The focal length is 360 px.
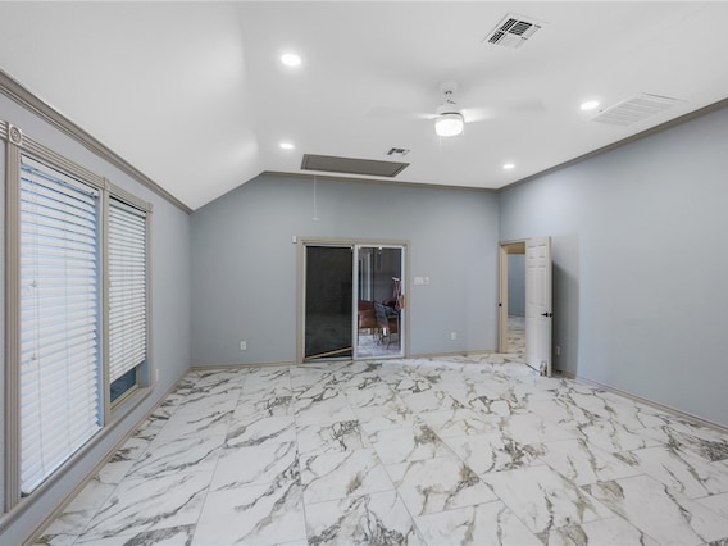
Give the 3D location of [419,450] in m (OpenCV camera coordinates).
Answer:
(0.44, 1.37, 2.75)

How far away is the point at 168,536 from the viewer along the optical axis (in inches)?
76.6

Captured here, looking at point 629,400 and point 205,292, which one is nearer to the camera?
point 629,400

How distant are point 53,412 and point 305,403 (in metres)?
2.15

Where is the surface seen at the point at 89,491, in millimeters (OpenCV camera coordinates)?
(-1719, 1374, 2343)

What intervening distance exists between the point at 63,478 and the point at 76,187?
67.9 inches

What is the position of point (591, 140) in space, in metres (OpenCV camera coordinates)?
(2.44, -1.42, 3.70)

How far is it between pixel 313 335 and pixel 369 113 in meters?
3.34

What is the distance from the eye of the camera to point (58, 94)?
1.86 m

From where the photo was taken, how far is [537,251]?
4812 mm

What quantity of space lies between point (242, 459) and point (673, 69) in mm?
4124

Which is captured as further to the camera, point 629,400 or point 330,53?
point 629,400

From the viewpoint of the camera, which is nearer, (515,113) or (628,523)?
(628,523)

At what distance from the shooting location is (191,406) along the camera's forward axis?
3745 mm

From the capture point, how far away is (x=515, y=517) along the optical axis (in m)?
1.97

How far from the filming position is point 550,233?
4.82m

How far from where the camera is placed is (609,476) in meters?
2.32

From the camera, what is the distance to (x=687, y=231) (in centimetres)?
314

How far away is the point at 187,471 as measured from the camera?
8.43ft

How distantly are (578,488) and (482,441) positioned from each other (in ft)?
2.53

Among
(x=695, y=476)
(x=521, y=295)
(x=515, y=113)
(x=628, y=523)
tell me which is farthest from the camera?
(x=521, y=295)

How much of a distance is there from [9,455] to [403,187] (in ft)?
16.4

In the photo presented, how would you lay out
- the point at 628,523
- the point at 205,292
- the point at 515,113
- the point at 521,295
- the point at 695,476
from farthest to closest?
the point at 521,295, the point at 205,292, the point at 515,113, the point at 695,476, the point at 628,523
